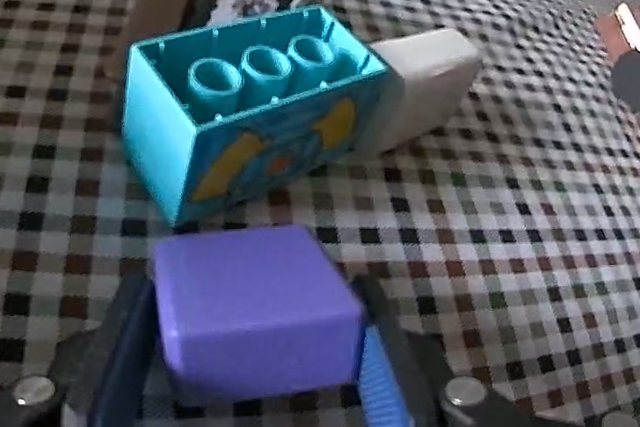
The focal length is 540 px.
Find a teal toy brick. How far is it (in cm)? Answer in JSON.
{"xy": [267, 91], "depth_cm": 13.3}
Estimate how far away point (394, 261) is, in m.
0.155
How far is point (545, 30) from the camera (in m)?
0.295
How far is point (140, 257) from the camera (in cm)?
13.6
